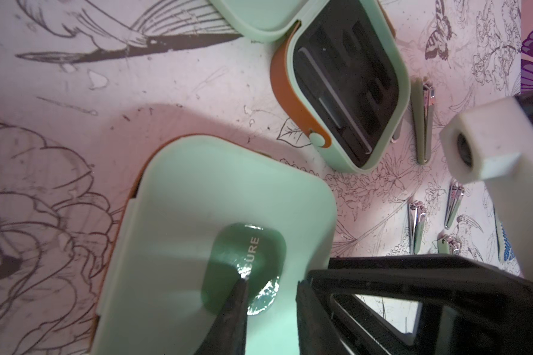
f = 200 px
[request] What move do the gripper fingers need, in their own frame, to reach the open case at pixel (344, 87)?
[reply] 5.1cm to the right, 7.6cm up and 9.3cm forward.
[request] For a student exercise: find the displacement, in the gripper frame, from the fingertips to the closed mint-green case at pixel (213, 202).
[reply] 2.5cm to the left, 4.0cm up and 1.0cm forward.
